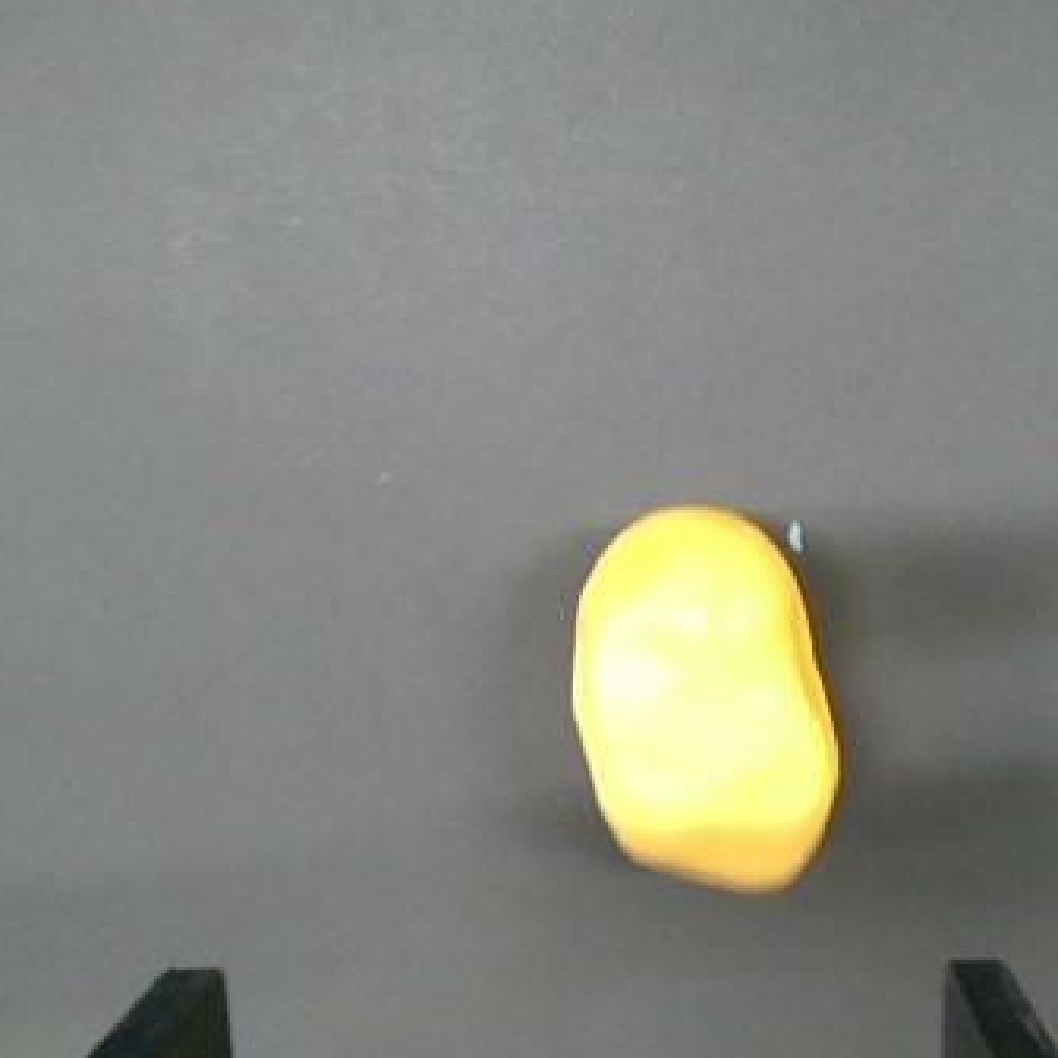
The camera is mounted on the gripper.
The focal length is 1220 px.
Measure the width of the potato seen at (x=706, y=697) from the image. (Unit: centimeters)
5.8 centimeters
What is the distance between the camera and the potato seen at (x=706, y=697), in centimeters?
27.3 centimeters
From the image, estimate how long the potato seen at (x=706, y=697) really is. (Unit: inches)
3.7 inches
